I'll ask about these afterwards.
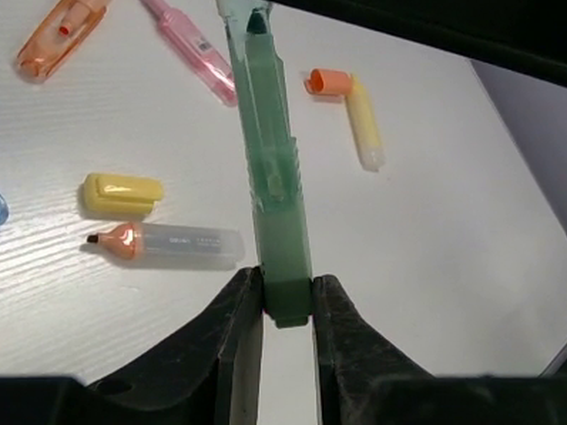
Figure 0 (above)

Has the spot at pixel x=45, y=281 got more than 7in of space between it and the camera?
yes

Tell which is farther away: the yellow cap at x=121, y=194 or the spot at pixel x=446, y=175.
spot at pixel x=446, y=175

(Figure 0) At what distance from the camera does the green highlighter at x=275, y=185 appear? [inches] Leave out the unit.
5.1

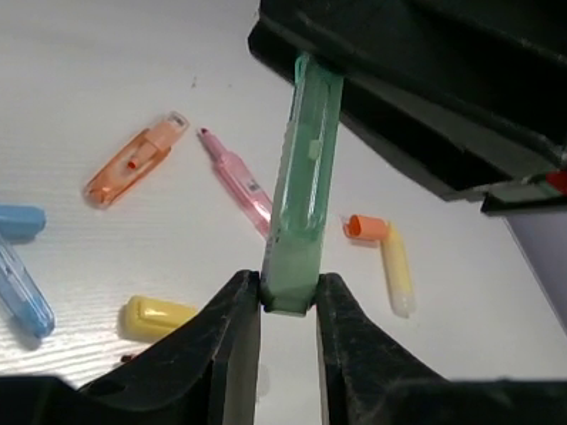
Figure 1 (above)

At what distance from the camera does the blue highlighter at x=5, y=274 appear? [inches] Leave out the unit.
12.4

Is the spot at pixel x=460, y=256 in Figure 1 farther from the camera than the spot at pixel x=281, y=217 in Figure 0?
yes

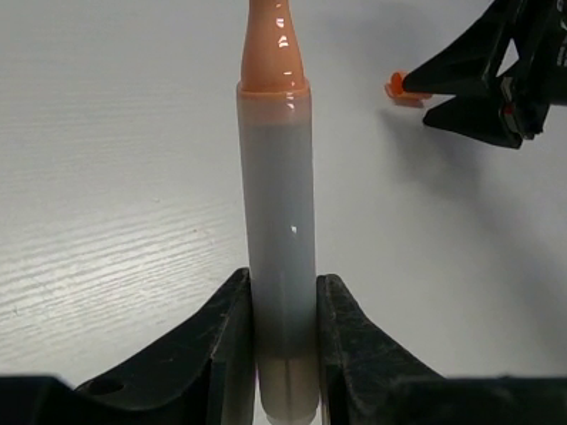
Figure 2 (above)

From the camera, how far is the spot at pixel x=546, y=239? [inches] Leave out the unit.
20.1

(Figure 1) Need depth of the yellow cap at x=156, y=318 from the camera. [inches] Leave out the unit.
13.9

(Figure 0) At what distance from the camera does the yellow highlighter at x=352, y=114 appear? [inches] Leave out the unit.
20.8

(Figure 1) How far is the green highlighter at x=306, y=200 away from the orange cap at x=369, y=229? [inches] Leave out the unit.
16.2

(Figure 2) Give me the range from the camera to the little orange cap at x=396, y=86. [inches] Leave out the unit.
19.0

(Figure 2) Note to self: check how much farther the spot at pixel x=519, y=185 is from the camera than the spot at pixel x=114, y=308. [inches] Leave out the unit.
9.8

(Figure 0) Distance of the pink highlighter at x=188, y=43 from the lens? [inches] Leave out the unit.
17.1

